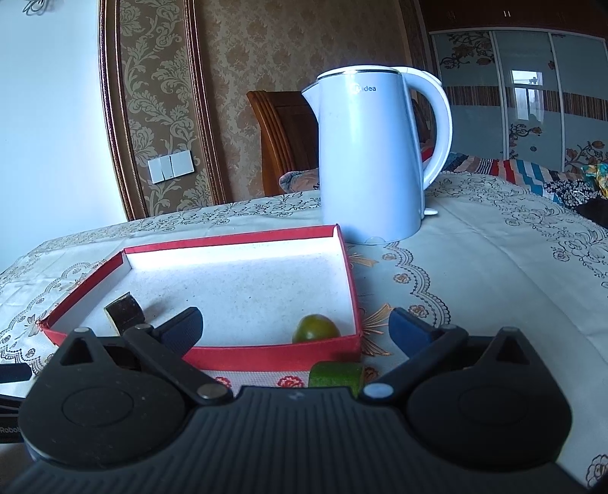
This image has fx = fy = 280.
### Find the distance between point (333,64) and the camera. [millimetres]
1513 millimeters.

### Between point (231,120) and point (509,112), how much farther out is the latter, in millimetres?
1166 millimeters.

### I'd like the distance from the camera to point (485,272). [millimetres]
255 millimeters.

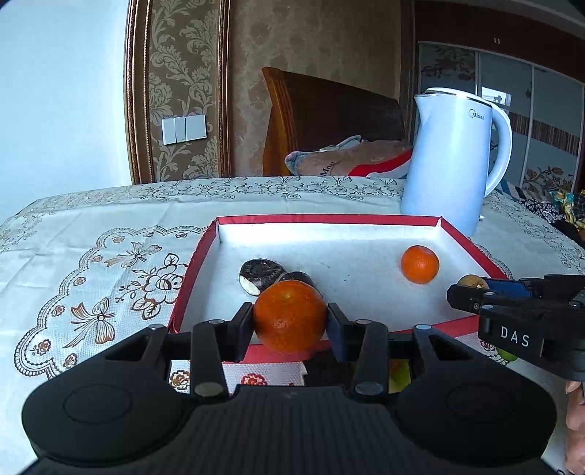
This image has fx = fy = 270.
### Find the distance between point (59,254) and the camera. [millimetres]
298 millimeters.

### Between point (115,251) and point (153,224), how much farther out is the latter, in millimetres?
73 millimeters.

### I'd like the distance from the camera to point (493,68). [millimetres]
2125 millimeters.

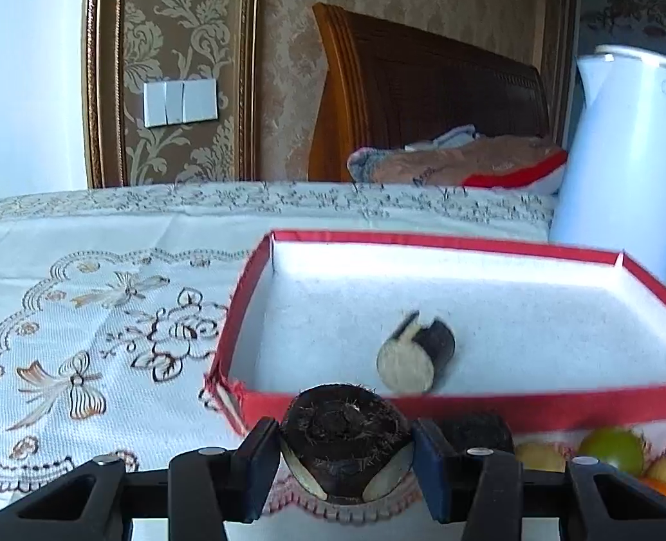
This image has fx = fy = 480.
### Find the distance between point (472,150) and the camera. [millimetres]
1441 millimeters.

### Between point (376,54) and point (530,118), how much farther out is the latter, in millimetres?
1015 millimeters.

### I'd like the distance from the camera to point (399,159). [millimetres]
1195 millimeters.

